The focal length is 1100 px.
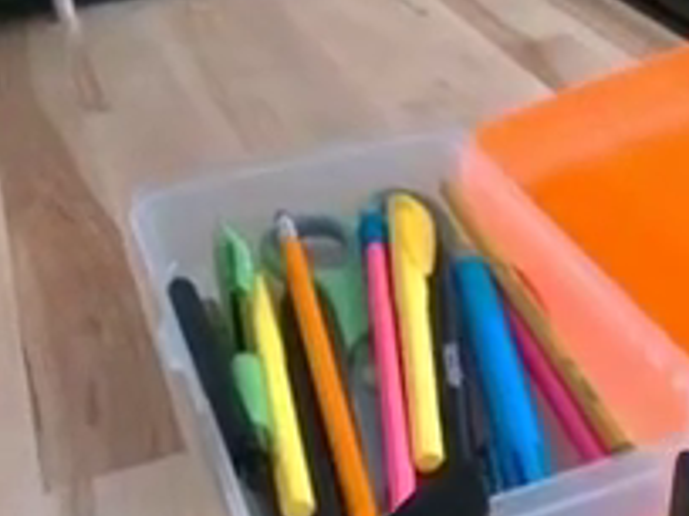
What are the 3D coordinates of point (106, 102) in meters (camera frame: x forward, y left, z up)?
(0.588, 0.121, 0.080)

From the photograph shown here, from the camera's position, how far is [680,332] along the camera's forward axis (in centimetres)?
36.0

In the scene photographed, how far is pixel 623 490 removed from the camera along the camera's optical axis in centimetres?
27.7

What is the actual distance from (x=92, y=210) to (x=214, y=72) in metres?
0.153

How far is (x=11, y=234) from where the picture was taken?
0.478 m

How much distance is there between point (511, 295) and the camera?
1.223 feet

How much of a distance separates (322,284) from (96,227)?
0.129m

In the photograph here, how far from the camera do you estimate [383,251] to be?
1.306 feet

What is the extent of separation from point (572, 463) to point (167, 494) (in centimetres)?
12.1

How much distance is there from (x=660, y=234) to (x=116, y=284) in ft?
0.691

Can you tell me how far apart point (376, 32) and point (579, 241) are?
0.271 m

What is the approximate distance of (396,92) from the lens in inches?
22.31

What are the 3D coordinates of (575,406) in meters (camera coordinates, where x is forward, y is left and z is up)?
(0.325, -0.071, -0.045)

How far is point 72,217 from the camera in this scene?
0.485 meters

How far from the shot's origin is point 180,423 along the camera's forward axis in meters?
0.359

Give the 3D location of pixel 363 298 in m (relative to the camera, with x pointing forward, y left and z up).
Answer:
(0.383, -0.008, -0.015)

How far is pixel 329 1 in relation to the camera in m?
0.695

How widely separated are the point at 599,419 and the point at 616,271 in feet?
0.304
